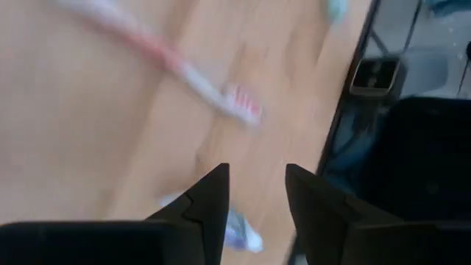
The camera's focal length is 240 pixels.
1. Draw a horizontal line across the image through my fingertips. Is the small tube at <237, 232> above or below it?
Below.
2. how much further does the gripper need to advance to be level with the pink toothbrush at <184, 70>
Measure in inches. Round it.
~3 in.
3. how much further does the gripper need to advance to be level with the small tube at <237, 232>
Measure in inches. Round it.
~2 in.
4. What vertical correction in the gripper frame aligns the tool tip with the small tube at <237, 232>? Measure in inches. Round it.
3 in down.
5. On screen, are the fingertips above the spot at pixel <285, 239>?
Yes.
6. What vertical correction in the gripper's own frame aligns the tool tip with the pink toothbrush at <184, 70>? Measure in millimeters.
41 mm up.
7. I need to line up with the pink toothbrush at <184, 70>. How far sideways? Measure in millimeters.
48 mm to the left.
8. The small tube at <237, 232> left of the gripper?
Yes.
